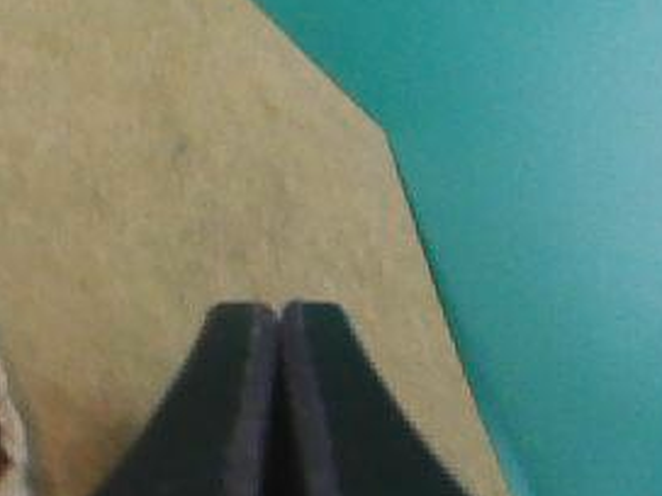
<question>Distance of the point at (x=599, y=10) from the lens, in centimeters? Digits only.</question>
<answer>27.4</answer>
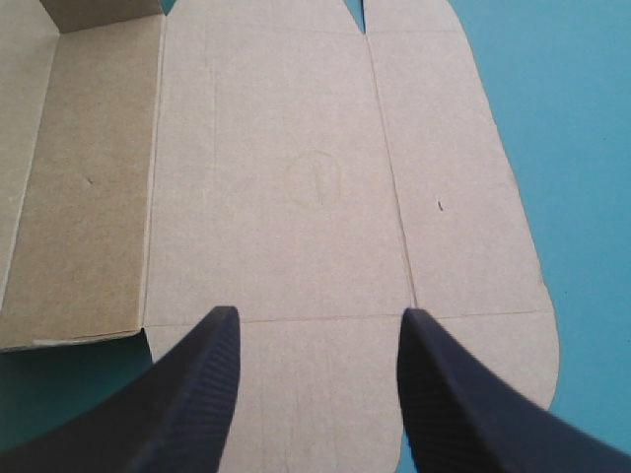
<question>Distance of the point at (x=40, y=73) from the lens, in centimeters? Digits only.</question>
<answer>42.0</answer>
